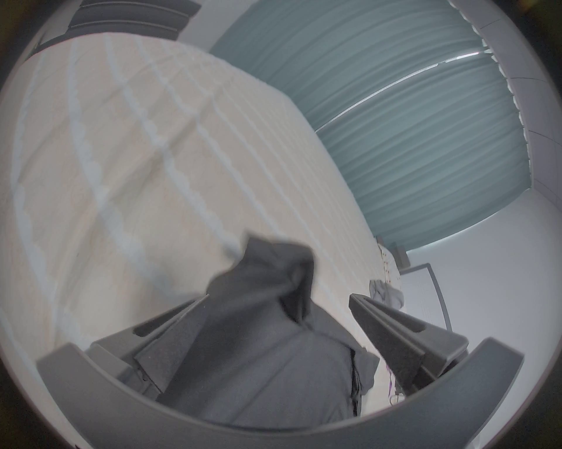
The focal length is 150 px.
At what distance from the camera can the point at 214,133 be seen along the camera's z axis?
194 mm

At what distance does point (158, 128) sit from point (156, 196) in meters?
0.090

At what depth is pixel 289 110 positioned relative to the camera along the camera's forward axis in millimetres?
690

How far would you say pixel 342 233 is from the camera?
0.479m

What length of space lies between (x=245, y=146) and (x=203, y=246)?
19.1 centimetres

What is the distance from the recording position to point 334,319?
248 mm

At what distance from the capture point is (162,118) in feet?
0.430

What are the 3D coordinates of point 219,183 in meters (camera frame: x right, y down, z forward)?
(-0.073, -0.050, 0.172)

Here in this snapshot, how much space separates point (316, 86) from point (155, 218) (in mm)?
1577

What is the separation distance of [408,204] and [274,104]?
1.547 meters

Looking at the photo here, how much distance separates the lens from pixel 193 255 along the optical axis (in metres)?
0.122

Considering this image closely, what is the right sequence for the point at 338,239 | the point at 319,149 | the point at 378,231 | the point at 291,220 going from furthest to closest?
1. the point at 378,231
2. the point at 319,149
3. the point at 338,239
4. the point at 291,220

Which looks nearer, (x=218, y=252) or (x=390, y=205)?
(x=218, y=252)

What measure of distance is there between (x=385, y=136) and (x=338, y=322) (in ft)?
4.851

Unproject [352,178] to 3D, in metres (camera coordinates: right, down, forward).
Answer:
(0.702, -0.450, 1.356)

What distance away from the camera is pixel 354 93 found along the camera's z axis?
0.949m

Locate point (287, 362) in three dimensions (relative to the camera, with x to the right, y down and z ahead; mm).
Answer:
(8, 160, 138)

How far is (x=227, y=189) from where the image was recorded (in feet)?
0.588

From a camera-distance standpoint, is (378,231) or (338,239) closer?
(338,239)

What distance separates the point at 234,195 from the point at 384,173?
4.999 feet

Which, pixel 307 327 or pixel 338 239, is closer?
pixel 307 327

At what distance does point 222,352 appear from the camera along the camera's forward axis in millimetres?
99

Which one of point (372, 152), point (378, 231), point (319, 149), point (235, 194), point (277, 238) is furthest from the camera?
point (378, 231)
